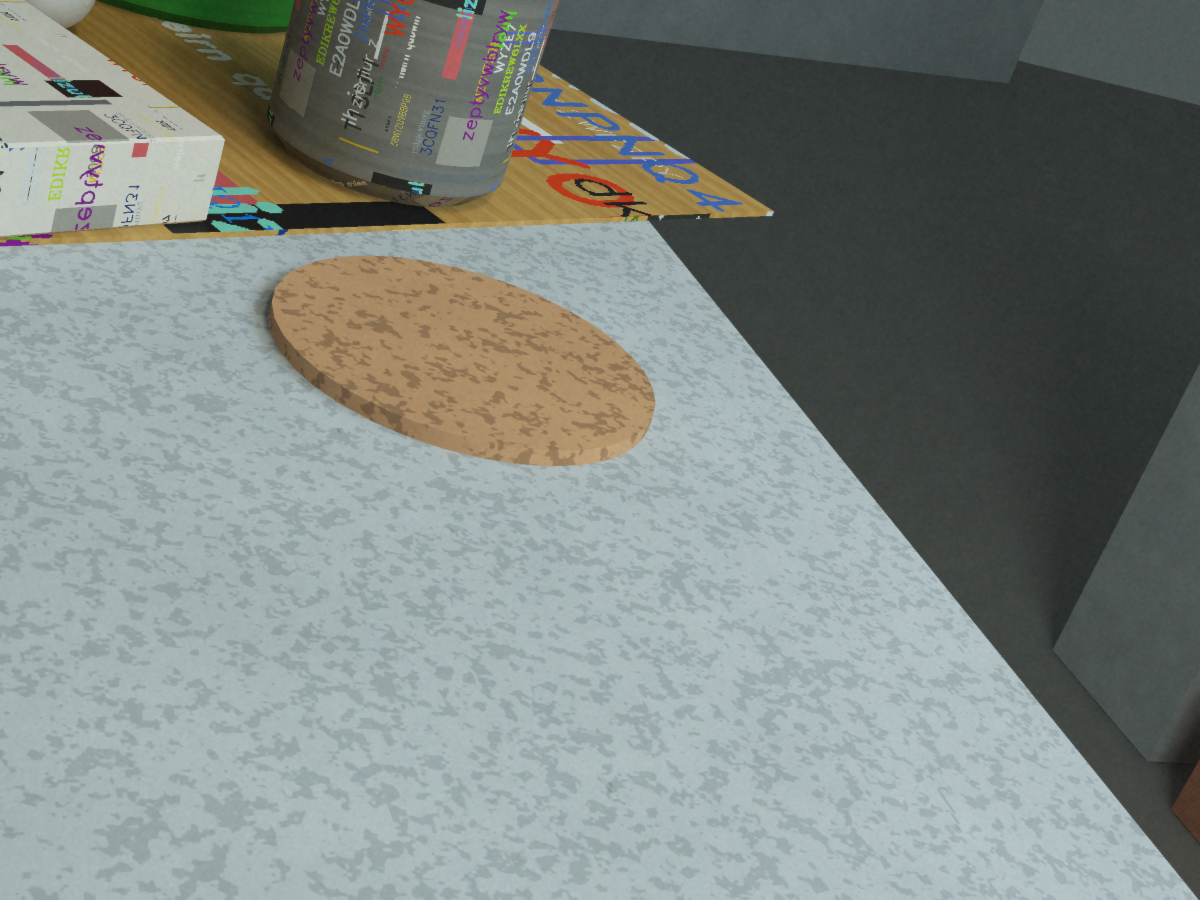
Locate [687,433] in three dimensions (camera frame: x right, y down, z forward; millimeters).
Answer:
(21, -4, 440)

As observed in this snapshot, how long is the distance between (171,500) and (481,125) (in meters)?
0.19

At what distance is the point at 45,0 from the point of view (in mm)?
524

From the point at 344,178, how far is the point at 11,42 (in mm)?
93

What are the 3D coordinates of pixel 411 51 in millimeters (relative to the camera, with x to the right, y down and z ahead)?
(-50, -105, 482)

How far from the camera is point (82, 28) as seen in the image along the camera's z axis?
55.3 centimetres

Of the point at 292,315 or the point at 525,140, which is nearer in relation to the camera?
the point at 292,315

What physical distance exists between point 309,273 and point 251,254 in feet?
0.06

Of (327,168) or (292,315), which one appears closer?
(292,315)

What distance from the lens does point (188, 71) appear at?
549 mm

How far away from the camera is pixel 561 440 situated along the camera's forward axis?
0.41 metres

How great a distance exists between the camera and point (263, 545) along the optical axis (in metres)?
0.34

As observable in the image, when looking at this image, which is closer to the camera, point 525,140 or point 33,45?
point 33,45

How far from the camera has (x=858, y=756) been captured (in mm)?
339

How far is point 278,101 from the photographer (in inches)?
20.03

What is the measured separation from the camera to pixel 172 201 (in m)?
0.44

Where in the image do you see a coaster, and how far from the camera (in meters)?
(461, 360), 0.426 meters

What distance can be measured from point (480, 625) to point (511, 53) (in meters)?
0.21
